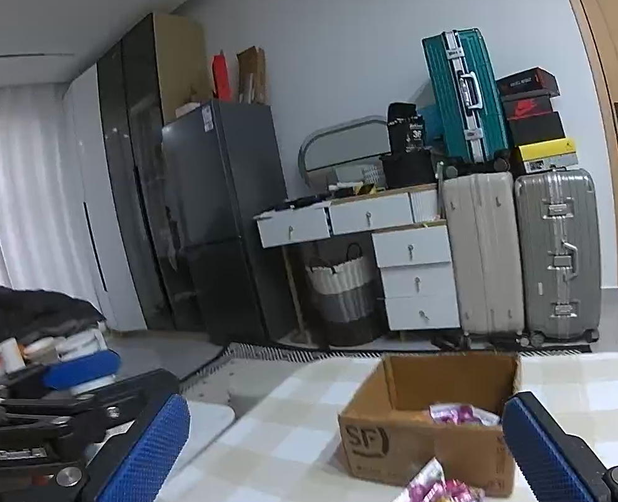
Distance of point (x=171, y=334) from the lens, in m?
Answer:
3.10 m
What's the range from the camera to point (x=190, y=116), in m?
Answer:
2.40 m
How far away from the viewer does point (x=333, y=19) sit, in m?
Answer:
2.34 m
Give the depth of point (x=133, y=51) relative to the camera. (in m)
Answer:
2.66 m
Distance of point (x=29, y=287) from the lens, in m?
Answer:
2.95 m
